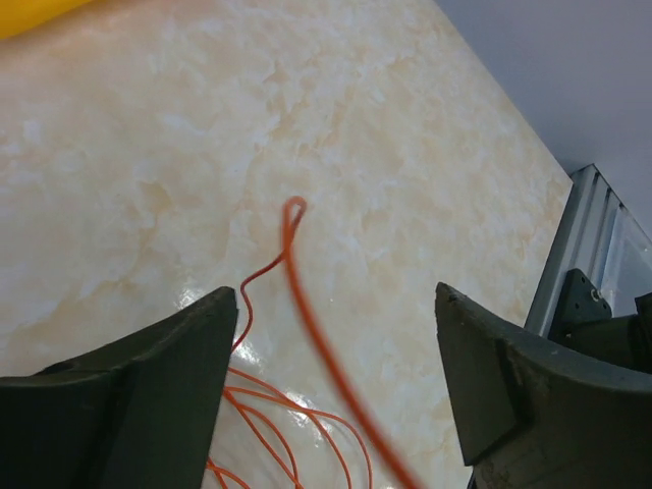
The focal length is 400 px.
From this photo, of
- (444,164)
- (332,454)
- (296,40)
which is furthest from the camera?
(444,164)

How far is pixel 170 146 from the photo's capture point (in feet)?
0.78

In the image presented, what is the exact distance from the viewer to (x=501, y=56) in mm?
525

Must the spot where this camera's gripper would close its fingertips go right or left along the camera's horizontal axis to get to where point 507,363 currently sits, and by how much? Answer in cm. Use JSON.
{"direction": "right", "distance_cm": 3.7}

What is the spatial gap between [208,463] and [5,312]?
115 mm

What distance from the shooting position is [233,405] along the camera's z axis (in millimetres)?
209

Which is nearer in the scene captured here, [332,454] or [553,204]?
[332,454]

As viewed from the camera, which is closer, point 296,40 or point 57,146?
point 57,146

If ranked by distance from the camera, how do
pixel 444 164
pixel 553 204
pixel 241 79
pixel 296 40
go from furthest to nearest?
pixel 553 204 > pixel 444 164 > pixel 296 40 > pixel 241 79

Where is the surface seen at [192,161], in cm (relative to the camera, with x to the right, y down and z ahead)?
(-8.4, -5.1, 24.1)

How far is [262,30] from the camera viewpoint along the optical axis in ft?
1.00

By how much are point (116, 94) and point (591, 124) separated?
1.869ft

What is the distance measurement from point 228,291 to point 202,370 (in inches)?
1.40

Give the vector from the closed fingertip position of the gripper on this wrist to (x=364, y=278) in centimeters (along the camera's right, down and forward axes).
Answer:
(2.2, 0.4, 13.2)

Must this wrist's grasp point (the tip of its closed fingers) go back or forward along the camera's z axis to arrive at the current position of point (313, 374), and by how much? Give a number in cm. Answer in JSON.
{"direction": "forward", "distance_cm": 8.9}

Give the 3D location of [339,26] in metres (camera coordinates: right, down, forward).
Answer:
(0.008, -0.198, 0.359)

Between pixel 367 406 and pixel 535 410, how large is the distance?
7.52 inches

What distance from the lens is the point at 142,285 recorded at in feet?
0.67

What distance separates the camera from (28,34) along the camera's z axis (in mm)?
214

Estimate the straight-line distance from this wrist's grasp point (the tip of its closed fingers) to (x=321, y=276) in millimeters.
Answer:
114

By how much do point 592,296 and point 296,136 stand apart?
1.174 ft

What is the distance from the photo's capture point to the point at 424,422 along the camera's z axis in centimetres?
27.0

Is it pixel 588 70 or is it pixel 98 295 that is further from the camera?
pixel 588 70

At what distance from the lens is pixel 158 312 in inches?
8.02

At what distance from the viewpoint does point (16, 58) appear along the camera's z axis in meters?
0.21

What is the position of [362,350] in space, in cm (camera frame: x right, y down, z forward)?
(2.0, 6.9, 26.1)

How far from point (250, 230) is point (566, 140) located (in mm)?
513
